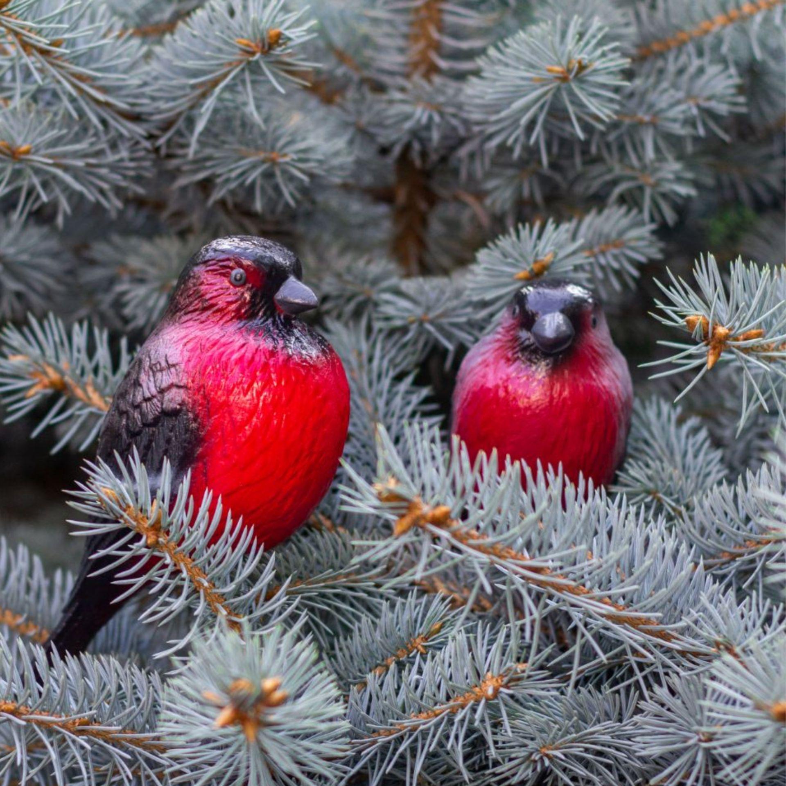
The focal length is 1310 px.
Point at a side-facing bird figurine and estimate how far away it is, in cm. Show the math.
Position in the image: (225, 405)
Opposite edges: (80, 651), (297, 258)
Span in the image = √((297 − 80)² + (651 − 258)²) = 449 px
True span ≈ 15.5 cm
Depth = focal length × true span / span in the image = 1310 × 15.5 / 449 = 45.2 cm
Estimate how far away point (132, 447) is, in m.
0.457
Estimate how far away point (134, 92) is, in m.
0.522
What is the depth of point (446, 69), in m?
0.622
